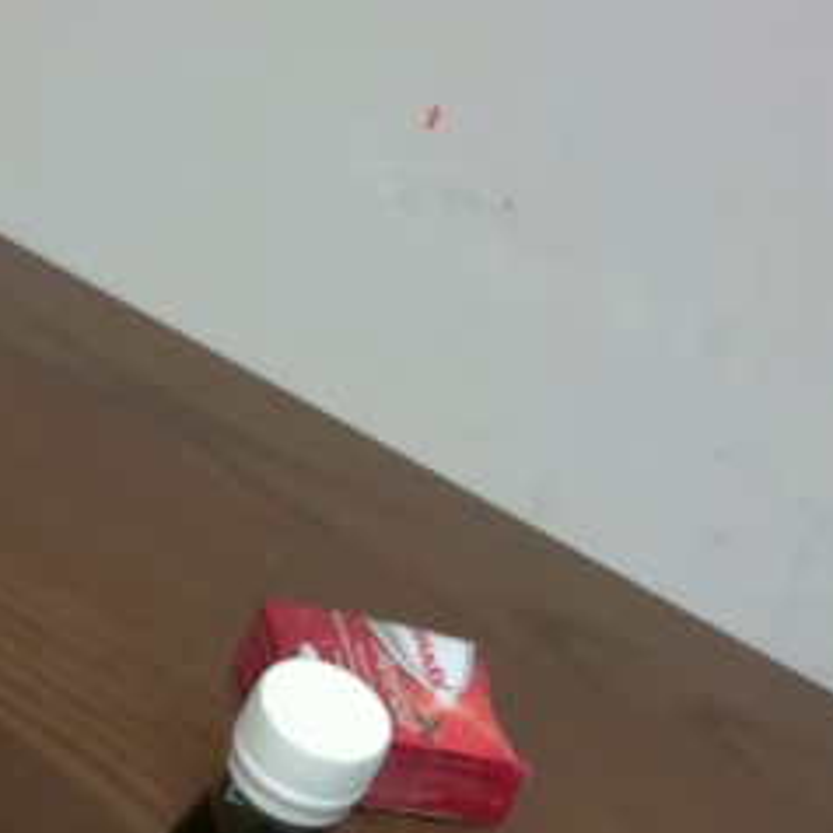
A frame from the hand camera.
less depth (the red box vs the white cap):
The white cap
